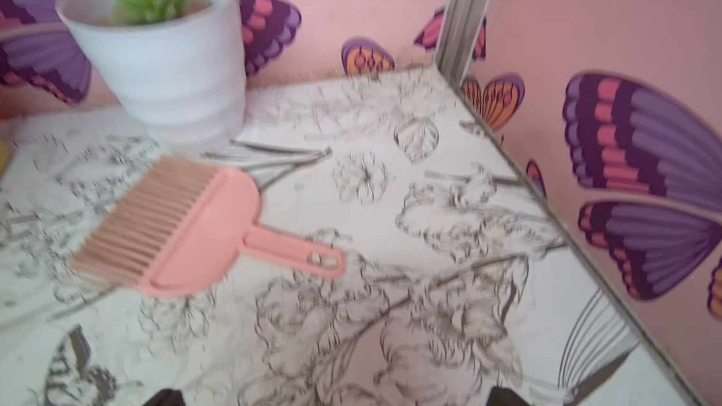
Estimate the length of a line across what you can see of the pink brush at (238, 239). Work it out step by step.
Actual size ≈ 19.1 cm
Edge pixels: (108, 216), (343, 259)
Size in the image = √((343 - 108)² + (259 - 216)²) = 239 px
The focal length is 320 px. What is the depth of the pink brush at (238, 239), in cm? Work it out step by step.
Depth = focal length · actual size / size in the image = 320 · 19.1 / 239 = 25.6 cm
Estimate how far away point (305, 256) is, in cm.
24.3
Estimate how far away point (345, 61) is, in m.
0.415
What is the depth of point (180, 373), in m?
0.197
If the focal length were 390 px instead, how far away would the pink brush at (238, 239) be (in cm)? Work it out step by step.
Depth = focal length · actual size / size in the image = 390 · 19.1 / 239 = 31.2 cm
